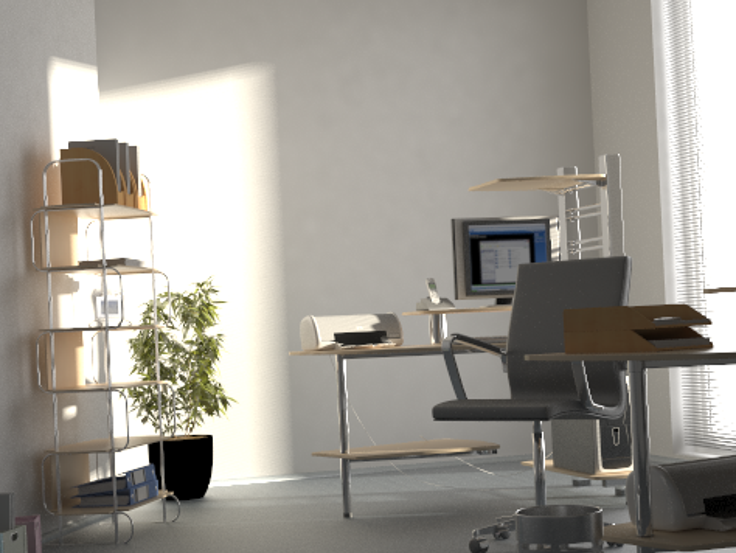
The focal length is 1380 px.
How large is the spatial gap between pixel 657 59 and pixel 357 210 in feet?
6.14

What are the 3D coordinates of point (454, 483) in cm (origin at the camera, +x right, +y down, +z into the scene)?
(44, 107, 705)

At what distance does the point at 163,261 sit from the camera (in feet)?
24.8

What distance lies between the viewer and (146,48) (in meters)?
7.59

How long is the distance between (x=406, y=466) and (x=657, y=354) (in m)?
4.80

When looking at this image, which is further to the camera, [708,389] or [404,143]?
[404,143]

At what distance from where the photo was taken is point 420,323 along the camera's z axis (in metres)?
7.95

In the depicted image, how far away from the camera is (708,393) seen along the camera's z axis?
23.7ft

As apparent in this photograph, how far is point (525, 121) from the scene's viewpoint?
819 cm

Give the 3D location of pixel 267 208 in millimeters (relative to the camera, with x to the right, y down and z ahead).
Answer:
(-556, -375, 7733)

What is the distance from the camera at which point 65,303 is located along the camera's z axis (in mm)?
6176

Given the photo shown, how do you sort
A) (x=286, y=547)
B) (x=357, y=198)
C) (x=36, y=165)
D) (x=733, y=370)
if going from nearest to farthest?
(x=286, y=547) → (x=36, y=165) → (x=733, y=370) → (x=357, y=198)

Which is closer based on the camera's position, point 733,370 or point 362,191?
point 733,370

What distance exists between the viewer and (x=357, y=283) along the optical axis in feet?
25.8

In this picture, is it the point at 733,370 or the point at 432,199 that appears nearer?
the point at 733,370

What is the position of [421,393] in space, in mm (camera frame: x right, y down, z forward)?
(311, 678, 7930)

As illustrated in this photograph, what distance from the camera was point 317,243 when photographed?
7802mm

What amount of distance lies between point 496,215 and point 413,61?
1.01 meters

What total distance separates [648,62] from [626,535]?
4.72 meters

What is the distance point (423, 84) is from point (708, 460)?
4.74 metres

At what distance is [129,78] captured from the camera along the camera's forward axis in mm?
7555

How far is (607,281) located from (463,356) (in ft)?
9.77

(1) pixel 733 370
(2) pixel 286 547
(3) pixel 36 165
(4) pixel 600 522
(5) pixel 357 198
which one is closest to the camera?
(4) pixel 600 522
